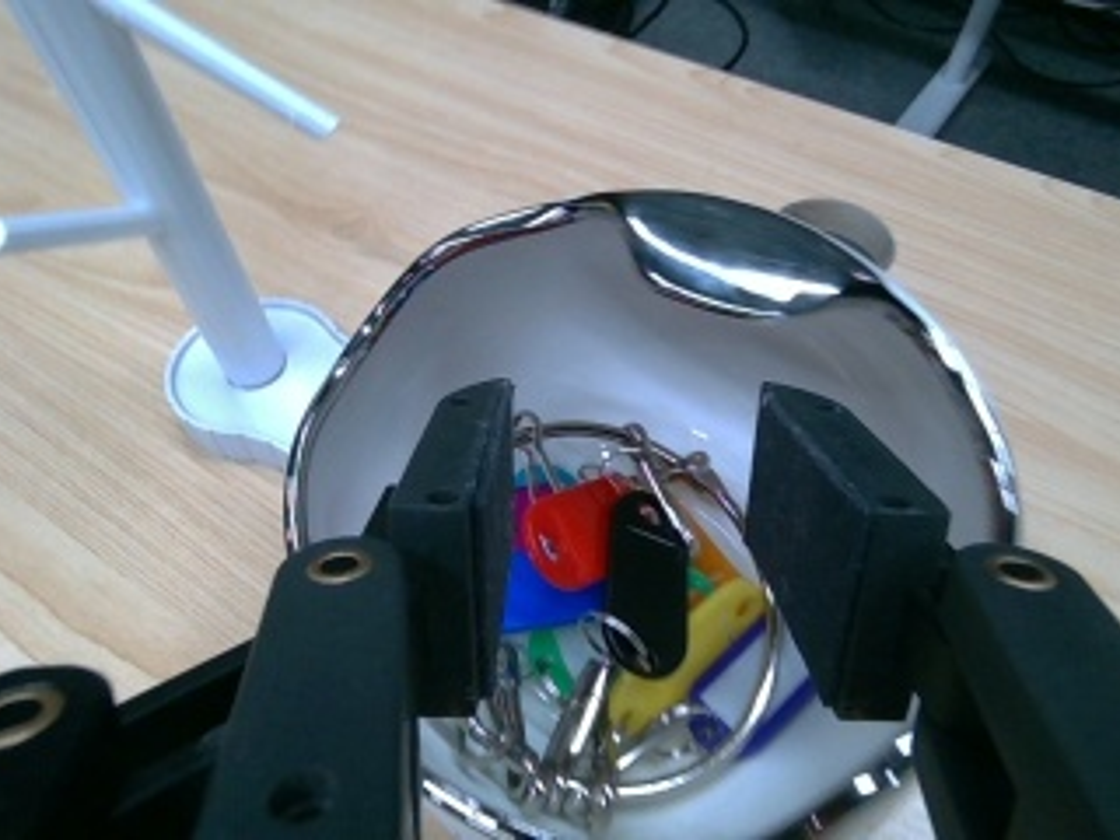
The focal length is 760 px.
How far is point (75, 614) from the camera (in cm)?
22.0
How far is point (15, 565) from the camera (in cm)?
22.9
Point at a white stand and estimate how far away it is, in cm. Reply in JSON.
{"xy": [250, 362], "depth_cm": 24.1}
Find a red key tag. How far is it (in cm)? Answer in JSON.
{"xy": [565, 523], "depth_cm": 17.0}
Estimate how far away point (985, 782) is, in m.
0.07
